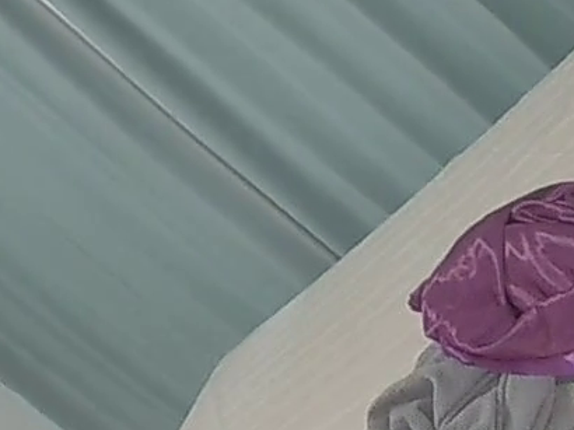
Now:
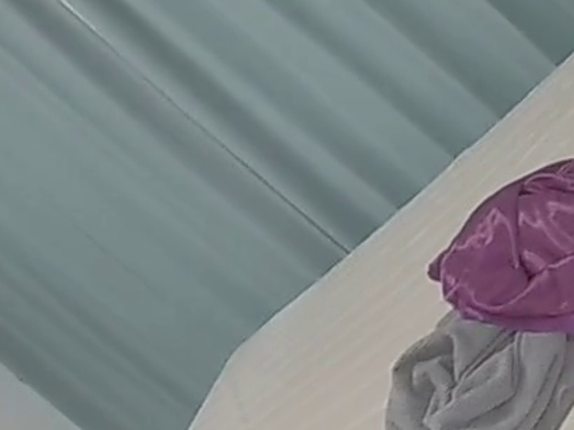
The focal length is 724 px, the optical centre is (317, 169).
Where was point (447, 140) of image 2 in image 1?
[435, 148]
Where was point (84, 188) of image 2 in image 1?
[69, 193]
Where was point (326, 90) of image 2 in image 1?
[314, 93]
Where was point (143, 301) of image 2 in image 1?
[130, 307]
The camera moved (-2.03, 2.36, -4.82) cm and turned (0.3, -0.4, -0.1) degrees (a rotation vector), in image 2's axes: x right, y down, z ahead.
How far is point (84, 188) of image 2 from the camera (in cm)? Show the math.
Same point in image 1: (69, 193)
Lens distortion: too large to triangulate
Estimated depth ≈ 226.5 cm
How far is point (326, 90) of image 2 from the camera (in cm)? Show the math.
Same point in image 1: (314, 93)
Lens distortion: small
Without the rotation = (314, 93) rotated by (-0.3, 0.4, 0.1) degrees = (319, 97)
Shift in x = 319 - 326 = -7 px, too small to triangulate
Estimated depth ≈ 184.9 cm
